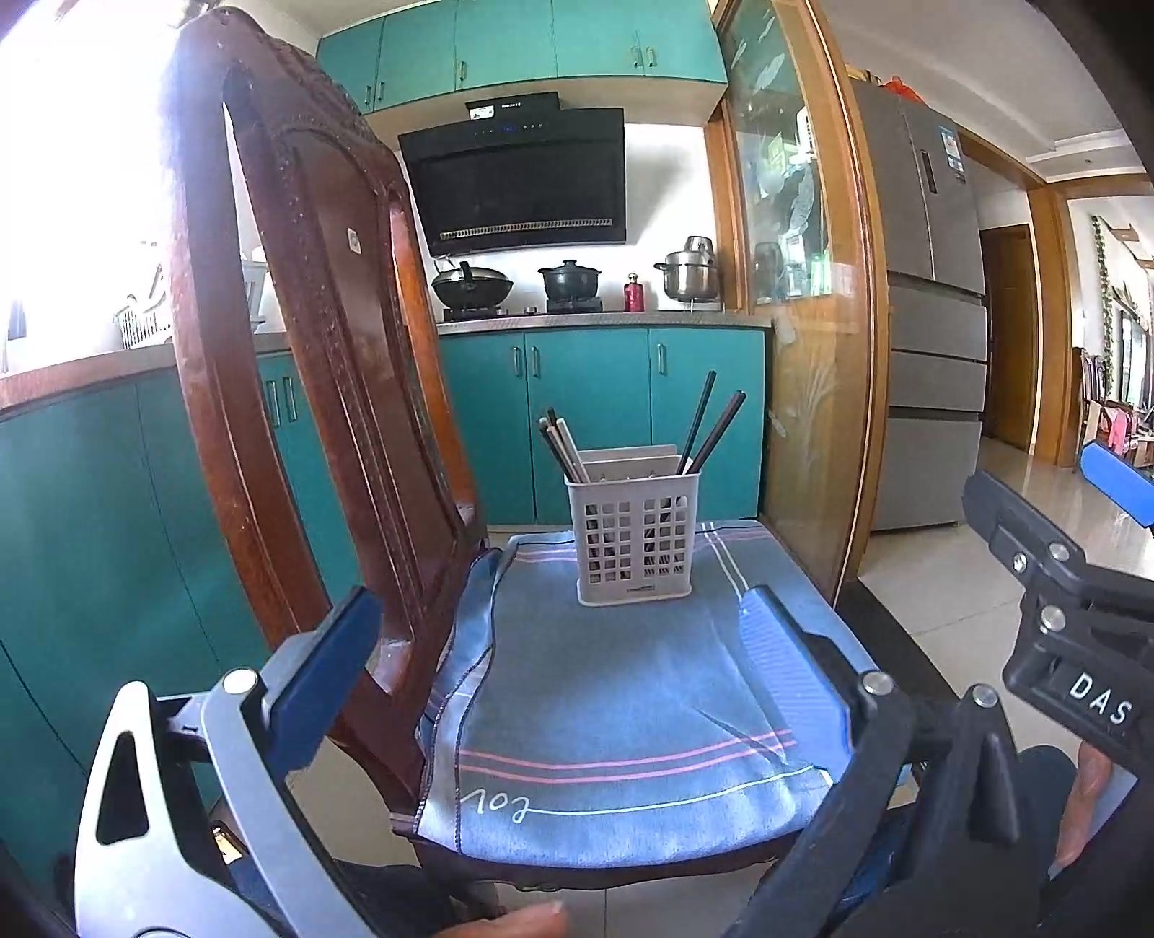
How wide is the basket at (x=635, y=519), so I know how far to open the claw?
Roughly 13.5 centimeters.

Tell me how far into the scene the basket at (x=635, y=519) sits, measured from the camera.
Estimated at 46.8 centimeters.

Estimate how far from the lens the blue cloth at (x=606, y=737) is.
Looks like 30.6 centimeters.

